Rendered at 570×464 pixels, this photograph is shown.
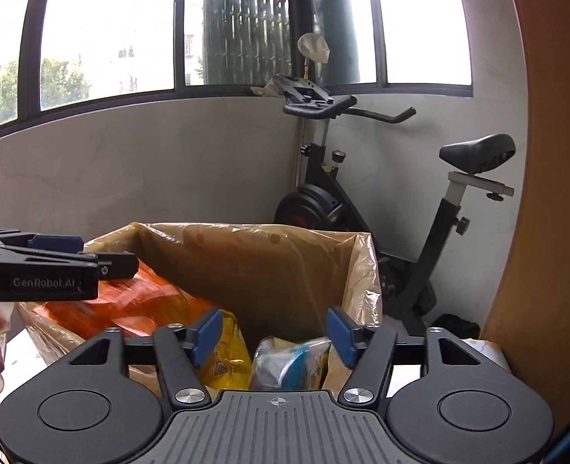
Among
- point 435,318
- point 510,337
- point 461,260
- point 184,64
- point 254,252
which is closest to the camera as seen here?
point 254,252

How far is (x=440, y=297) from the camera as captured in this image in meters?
1.063

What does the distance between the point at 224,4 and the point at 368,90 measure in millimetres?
999

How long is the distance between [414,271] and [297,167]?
3.048 ft

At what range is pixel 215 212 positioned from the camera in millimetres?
1358

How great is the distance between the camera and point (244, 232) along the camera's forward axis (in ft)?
0.977

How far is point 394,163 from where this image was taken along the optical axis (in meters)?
1.158

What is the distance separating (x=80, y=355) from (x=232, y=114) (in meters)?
1.361

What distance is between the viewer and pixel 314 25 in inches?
57.43

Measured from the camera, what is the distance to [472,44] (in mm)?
713

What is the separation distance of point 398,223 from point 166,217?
1040mm

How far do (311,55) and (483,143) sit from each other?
45.66 inches

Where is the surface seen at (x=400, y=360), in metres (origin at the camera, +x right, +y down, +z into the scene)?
(0.040, 0.044, 0.086)

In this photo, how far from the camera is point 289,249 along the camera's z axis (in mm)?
282

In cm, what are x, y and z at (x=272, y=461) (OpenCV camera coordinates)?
(-0.2, 4.0, 3.8)

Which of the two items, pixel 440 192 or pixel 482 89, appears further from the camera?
pixel 440 192

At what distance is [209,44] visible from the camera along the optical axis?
1.305 metres

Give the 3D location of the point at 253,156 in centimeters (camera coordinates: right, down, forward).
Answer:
(-15.7, -38.3, 140.7)

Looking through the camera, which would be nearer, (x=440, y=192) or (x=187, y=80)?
(x=440, y=192)

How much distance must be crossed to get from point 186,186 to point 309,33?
1125 mm

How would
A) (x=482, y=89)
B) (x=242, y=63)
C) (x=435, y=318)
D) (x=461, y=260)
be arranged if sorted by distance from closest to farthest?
(x=482, y=89)
(x=461, y=260)
(x=435, y=318)
(x=242, y=63)

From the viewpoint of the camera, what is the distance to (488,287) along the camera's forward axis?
2.853ft

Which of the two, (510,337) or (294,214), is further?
(294,214)
